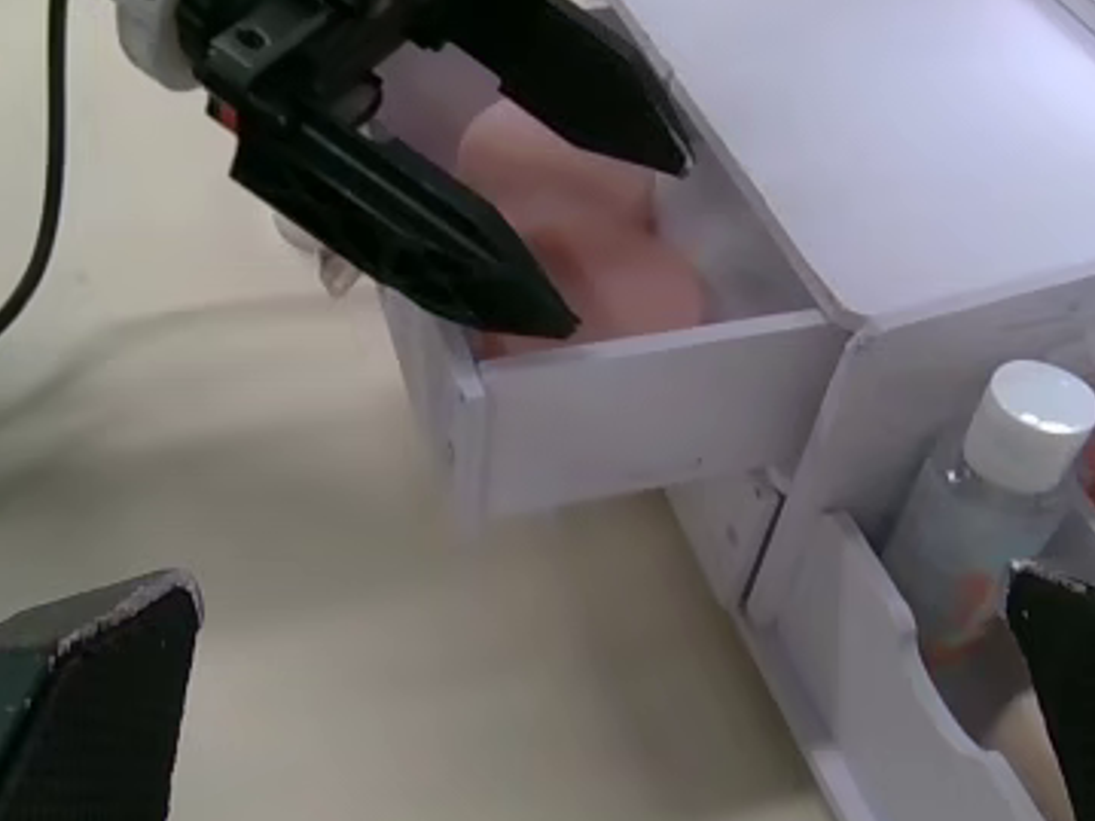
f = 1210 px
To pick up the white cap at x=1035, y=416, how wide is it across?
22 mm

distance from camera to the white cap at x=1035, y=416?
248 mm

